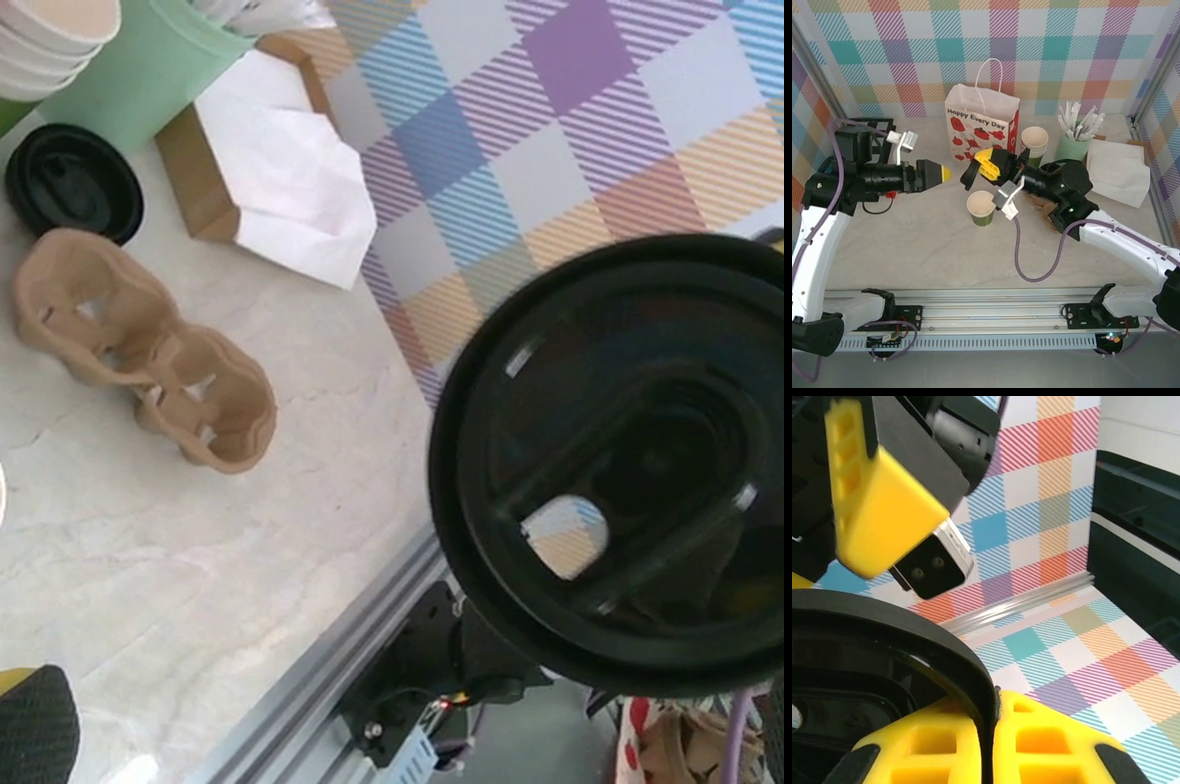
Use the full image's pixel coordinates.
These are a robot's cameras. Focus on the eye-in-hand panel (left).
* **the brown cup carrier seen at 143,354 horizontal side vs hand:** Left.
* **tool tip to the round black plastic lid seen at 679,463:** 0.072 m.
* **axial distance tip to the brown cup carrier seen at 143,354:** 0.393 m.
